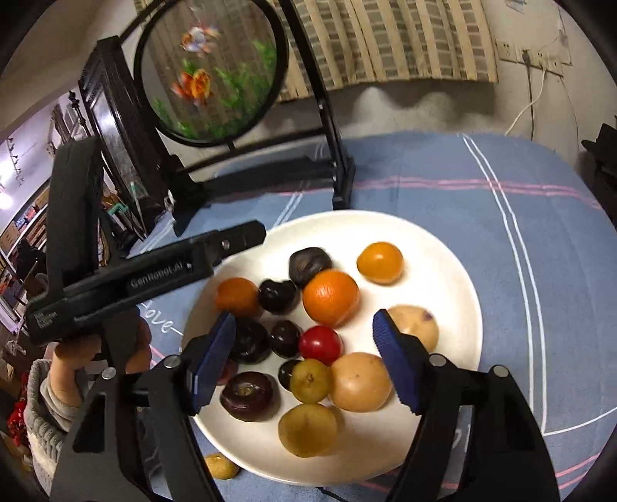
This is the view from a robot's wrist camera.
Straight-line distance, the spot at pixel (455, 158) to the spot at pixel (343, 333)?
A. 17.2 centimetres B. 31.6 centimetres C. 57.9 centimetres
B. 31.6 centimetres
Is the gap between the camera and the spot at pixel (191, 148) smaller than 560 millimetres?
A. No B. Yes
A. No
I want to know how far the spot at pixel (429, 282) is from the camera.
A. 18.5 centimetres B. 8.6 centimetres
A. 18.5 centimetres
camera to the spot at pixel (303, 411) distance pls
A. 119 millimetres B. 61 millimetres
A. 119 millimetres
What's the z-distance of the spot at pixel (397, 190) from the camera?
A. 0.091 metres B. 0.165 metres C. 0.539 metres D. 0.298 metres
D. 0.298 metres
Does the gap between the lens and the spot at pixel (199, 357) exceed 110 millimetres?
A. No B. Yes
A. No
